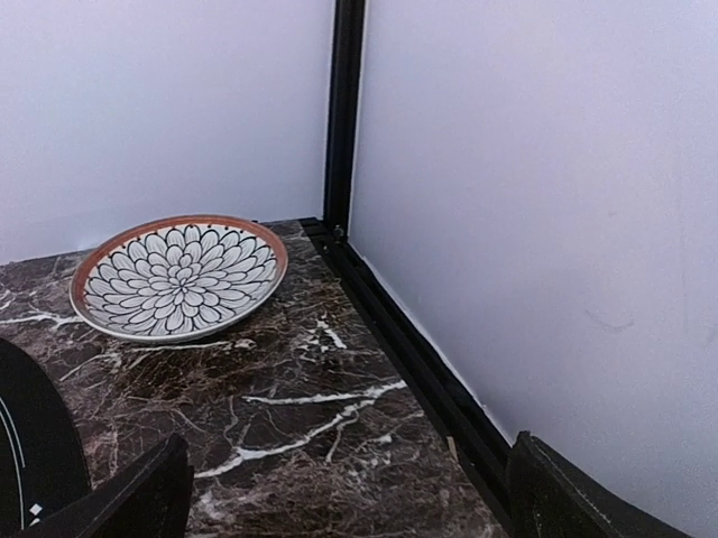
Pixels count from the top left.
Can you see whether the surface at (526, 410) or the surface at (327, 19) is farther from the camera?
Answer:
the surface at (327, 19)
Can you see whether the surface at (513, 262) or the surface at (652, 284) is farther from the camera?
Answer:
the surface at (513, 262)
Can you see whether the surface at (498, 489) or the surface at (626, 61) is farther from the camera?
Answer:
the surface at (498, 489)
Camera distance of the surface at (300, 429)?
Answer:
roughly 232 millimetres
Taking depth into account, what's the distance between the surface at (513, 262) and the surface at (300, 429)?
Answer:
roughly 189 millimetres
I want to know how far the surface at (498, 489) is from the surface at (526, 410).
Answer:
roughly 75 millimetres
Please compute the straight-line distance between the surface at (652, 284) and the surface at (626, 61).
Answer:
roughly 121 millimetres
